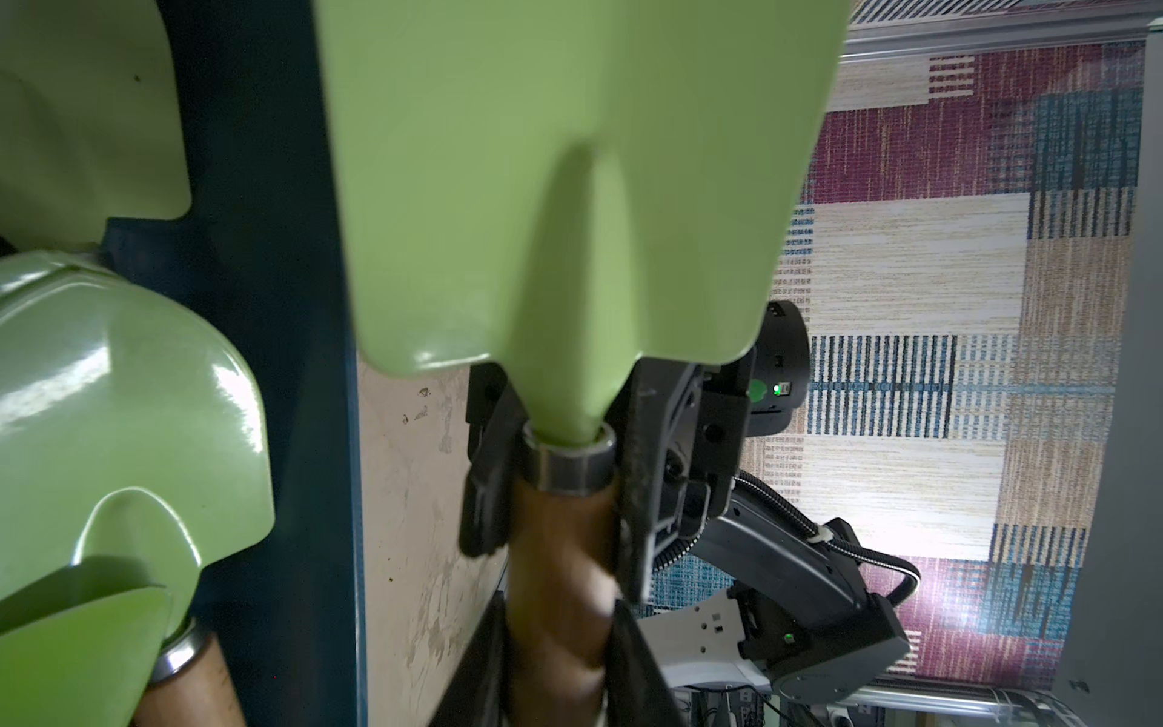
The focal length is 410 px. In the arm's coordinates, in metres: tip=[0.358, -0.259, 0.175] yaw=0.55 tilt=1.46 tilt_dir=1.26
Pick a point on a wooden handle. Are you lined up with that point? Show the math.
Wooden handle: at (561, 567)
Going straight down, the gripper lands at: (99, 562)
Gap right in the image ≈ -0.026 m (measured parallel to the ground, though from here the point appears right of the landing spot)
Gap up in the image ≈ 0.009 m
Image right, in the arm's axes = (cos(yaw), sin(yaw)) = (cos(0.55), sin(0.55)) = (0.853, 0.523)
Image up, in the arm's axes = (-sin(yaw), cos(yaw)) = (-0.523, 0.853)
Move = gap right × image right + gap up × image up = -0.026 × (0.853, 0.523) + 0.009 × (-0.523, 0.853) = (-0.027, -0.006) m
Target = tip + move = (0.358, -0.259) + (-0.027, -0.006) = (0.331, -0.265) m
Length of the move = √((-0.027)² + (-0.006)²) = 0.028 m
Lined up (within 0.02 m)? 0.028 ≥ 0.02, so no
